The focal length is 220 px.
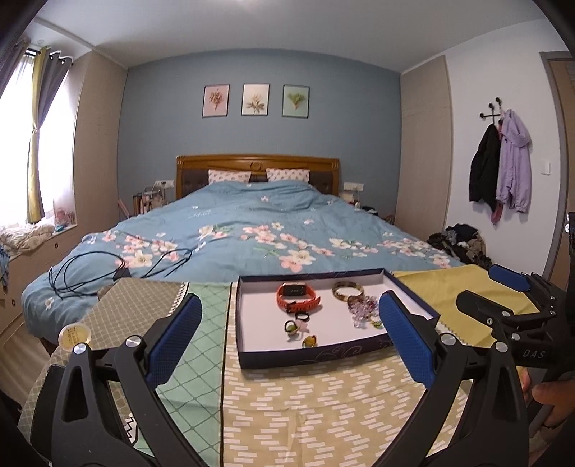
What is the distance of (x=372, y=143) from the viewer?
242.5 centimetres

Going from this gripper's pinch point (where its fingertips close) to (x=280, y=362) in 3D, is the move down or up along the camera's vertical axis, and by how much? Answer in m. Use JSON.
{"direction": "down", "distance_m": 0.117}

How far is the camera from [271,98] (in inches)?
85.07

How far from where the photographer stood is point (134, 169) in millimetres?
2163

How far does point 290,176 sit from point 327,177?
1.478ft

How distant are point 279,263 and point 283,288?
259 mm

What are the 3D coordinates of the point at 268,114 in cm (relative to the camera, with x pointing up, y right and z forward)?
(130.5, -23.7, 221.1)

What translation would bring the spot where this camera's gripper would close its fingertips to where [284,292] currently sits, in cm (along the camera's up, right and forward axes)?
(-7.2, -1.0, 24.9)

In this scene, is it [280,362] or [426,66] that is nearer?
[280,362]

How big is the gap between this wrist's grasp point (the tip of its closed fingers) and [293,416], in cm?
15.1

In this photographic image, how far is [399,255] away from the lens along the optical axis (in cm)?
83.4

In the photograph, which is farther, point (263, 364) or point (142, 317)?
point (142, 317)

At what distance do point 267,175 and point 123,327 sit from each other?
2120 millimetres

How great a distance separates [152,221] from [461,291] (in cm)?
139.9

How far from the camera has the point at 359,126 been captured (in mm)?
2349

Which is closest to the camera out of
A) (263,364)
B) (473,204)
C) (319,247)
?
(263,364)

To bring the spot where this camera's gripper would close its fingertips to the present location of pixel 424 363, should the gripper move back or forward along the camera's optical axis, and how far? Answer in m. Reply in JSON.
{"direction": "back", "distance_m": 0.070}

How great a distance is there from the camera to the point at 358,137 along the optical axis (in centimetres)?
238.7

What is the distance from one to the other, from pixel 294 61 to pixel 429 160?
191.0cm

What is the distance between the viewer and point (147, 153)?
213.8 centimetres

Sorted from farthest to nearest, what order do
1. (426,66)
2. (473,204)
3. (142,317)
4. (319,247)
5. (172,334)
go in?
(426,66)
(473,204)
(319,247)
(142,317)
(172,334)

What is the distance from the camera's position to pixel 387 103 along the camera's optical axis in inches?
90.36

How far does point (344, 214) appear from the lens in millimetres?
1501

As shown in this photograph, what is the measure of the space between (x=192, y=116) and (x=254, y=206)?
1.600 meters

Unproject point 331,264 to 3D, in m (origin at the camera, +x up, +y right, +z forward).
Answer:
(-0.105, 0.130, 0.684)

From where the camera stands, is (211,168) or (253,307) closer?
(253,307)

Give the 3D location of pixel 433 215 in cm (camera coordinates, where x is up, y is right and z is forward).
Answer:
(16.8, 149.8, 195.9)
